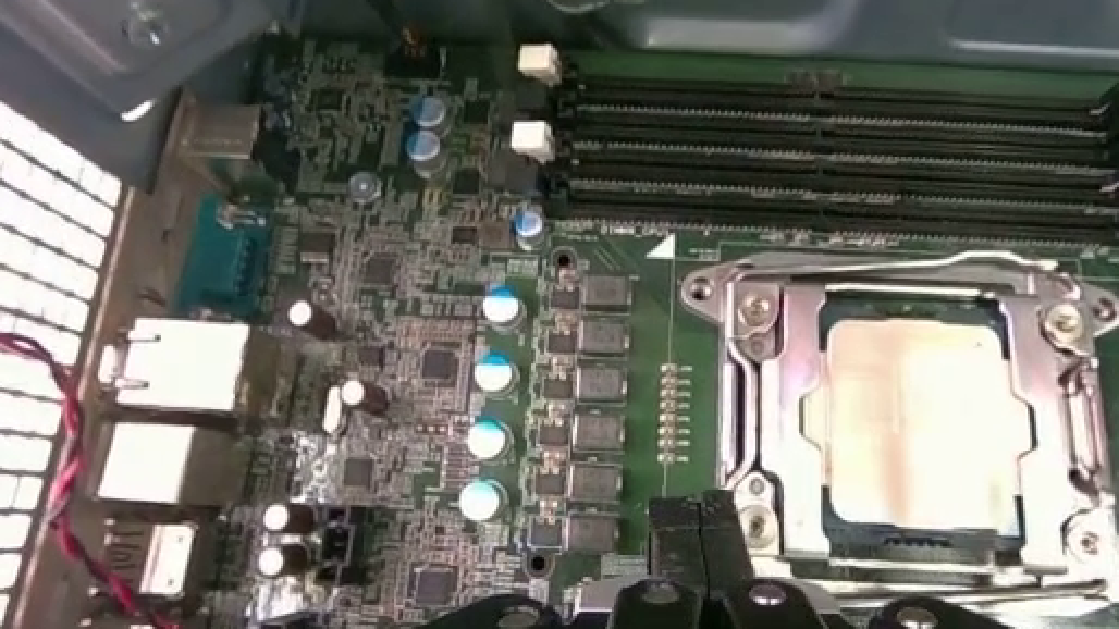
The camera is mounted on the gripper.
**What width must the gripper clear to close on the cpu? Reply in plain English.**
Around 48 mm, I'd say.

